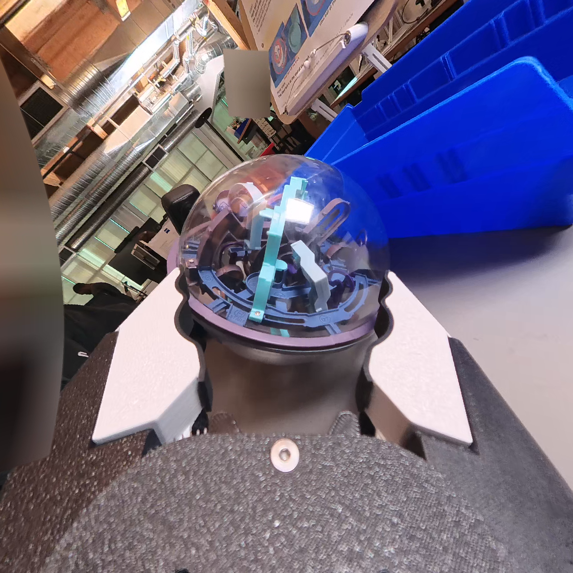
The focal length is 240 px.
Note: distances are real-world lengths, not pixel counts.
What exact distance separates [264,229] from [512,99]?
12.1 centimetres

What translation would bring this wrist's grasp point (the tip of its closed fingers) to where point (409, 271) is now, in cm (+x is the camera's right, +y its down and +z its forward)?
(10.5, 0.2, 5.1)

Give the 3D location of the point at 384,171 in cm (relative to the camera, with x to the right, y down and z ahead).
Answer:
(7.1, -8.3, 17.4)

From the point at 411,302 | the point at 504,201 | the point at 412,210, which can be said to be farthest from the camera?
the point at 412,210

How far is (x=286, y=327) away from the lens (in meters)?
0.117

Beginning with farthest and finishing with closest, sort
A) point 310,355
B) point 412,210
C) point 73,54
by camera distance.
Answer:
point 73,54, point 412,210, point 310,355

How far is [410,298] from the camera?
0.102 meters

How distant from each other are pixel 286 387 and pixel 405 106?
0.378 m

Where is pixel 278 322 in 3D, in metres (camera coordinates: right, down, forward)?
(-0.004, 0.018, 0.117)

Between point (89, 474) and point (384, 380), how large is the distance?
0.073 m

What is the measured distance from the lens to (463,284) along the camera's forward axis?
0.162m

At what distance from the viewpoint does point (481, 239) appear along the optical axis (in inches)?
6.87

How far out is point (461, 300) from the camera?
15.6 cm

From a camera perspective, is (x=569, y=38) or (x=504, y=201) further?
(x=569, y=38)

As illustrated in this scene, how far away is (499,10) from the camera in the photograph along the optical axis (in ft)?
0.699

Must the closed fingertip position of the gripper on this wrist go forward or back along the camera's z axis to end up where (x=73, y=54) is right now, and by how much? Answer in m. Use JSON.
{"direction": "forward", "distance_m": 2.889}

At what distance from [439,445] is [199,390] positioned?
0.203 ft

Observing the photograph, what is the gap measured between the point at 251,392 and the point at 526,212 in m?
0.265

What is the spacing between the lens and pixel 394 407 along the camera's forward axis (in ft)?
0.207

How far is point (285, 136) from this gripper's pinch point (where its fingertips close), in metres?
4.072

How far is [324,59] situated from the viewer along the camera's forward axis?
1.201ft

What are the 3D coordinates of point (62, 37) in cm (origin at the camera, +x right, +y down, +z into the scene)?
(-276.1, -307.4, 296.7)

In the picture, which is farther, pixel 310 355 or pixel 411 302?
pixel 310 355

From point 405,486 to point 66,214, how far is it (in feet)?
22.199

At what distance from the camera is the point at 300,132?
3.331 metres

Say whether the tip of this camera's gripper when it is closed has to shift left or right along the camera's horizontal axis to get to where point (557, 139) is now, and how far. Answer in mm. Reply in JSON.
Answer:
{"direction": "right", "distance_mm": 120}
